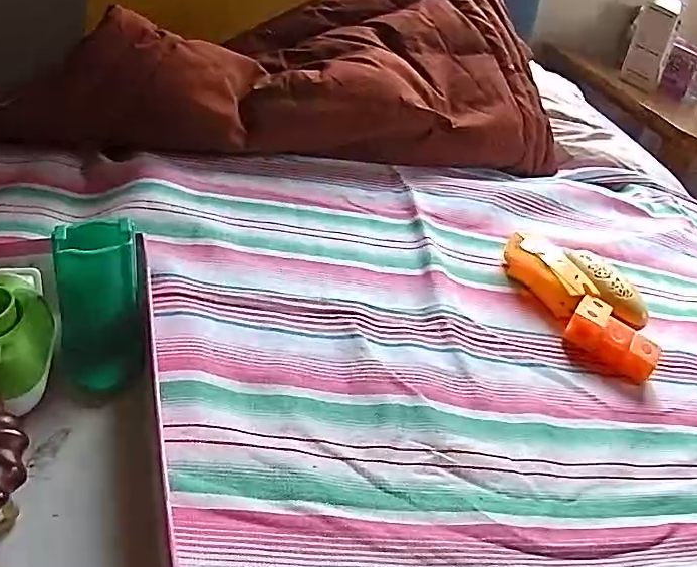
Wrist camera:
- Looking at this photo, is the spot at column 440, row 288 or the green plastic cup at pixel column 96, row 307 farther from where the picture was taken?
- It would be the spot at column 440, row 288.
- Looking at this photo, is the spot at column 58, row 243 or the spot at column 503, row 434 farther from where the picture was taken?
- It would be the spot at column 503, row 434.
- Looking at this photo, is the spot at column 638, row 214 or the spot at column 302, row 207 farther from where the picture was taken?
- It would be the spot at column 638, row 214.
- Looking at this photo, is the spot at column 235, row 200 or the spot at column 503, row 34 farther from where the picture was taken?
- It would be the spot at column 503, row 34.
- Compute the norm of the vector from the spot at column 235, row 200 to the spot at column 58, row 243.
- Approximately 18.7cm.
